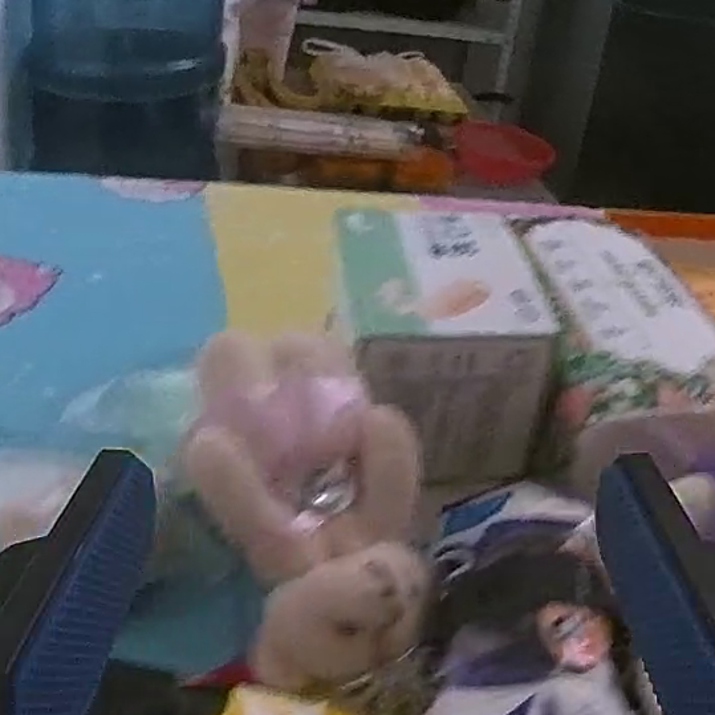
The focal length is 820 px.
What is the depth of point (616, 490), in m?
0.109
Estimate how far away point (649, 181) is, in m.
2.176
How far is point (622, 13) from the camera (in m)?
1.930
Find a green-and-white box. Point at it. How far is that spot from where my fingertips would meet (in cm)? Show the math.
Where the fingertips would meet: at (382, 463), depth ≈ 13.1 cm
Green-and-white box: at (446, 315), depth ≈ 26.2 cm
Forward = object depth - fingertip depth = 26.2 - 13.1 = 13.1 cm
Right of the fingertips ≈ 2.0 cm
Down from the fingertips ≈ -1.4 cm
Distance = √(forward² + right² + down²) = √(13.1² + 2.0² + (-1.4)²) = 13.3 cm
